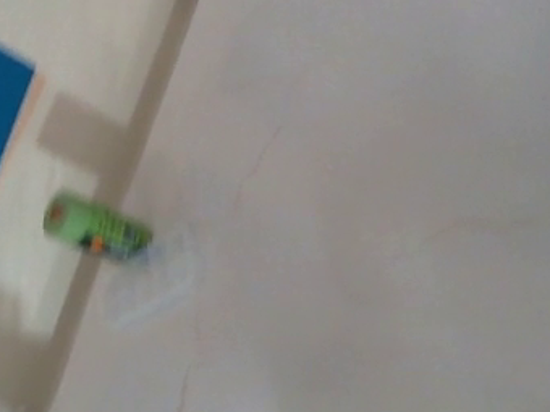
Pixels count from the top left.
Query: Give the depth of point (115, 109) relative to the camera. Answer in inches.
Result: Roughly 31.7 inches
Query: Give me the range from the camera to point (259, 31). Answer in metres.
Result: Roughly 0.699 metres
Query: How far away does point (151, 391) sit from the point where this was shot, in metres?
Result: Roughly 0.600 metres
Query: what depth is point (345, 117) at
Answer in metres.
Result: Roughly 0.579 metres
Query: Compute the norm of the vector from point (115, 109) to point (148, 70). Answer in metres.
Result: Roughly 0.072 metres
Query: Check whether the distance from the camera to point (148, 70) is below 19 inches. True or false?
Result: False
